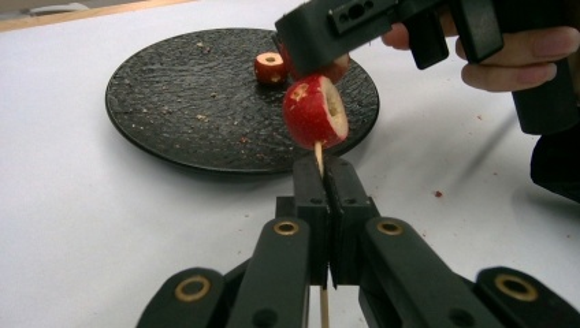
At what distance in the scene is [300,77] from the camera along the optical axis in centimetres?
11.4

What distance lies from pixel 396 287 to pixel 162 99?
0.714 feet

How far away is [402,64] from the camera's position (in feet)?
1.10

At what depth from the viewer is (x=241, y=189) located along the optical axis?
188 millimetres

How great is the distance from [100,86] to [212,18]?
0.616ft

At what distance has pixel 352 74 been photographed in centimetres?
26.5

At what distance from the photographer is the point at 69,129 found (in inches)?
8.43

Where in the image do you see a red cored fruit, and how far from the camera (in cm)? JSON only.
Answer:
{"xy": [315, 114], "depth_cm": 10.3}

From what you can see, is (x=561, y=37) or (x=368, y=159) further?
(x=368, y=159)

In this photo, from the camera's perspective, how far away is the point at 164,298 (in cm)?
5.4

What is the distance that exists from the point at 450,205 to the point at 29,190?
0.26 m

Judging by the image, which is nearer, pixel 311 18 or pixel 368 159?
pixel 311 18

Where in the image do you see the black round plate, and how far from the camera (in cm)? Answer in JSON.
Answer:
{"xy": [178, 103], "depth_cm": 22.6}

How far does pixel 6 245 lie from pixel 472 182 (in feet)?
0.92

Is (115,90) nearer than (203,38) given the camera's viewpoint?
Yes

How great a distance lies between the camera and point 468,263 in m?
0.16

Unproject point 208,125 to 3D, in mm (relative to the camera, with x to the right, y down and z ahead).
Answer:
(-59, -28, 213)

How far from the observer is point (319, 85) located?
0.348ft

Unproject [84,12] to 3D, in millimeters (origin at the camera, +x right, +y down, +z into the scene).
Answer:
(-266, -195, 379)
